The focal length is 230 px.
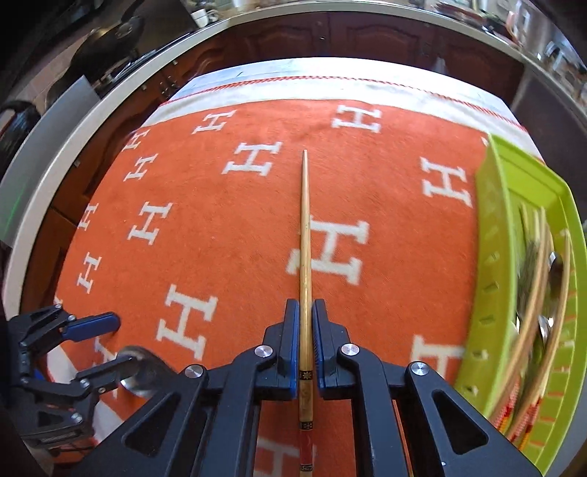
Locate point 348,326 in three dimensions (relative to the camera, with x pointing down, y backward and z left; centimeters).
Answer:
(4.4, -12.6, -2.7)

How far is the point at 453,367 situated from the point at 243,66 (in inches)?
21.40

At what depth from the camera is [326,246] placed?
14.8 cm

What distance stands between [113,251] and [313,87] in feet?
1.010

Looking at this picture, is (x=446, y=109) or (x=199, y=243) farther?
(x=446, y=109)

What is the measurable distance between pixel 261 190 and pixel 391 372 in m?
0.154

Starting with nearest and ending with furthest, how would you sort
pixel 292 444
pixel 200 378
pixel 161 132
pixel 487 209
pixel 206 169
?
1. pixel 200 378
2. pixel 292 444
3. pixel 487 209
4. pixel 206 169
5. pixel 161 132

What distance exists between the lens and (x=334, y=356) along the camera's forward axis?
79 mm

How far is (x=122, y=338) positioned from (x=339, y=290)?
187 millimetres

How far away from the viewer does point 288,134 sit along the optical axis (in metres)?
0.199

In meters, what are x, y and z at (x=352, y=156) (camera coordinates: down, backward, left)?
(-0.081, -0.177, -0.042)

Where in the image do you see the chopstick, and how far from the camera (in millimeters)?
(304, 234), 147 millimeters

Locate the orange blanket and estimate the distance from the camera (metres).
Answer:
[220,257], 0.156 metres

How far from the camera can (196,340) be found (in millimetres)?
134

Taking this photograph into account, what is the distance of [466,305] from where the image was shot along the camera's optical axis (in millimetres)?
118

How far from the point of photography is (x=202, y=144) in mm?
217

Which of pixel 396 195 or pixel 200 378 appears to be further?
pixel 396 195

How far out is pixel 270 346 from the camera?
0.268ft

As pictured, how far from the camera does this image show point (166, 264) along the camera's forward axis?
0.161 meters
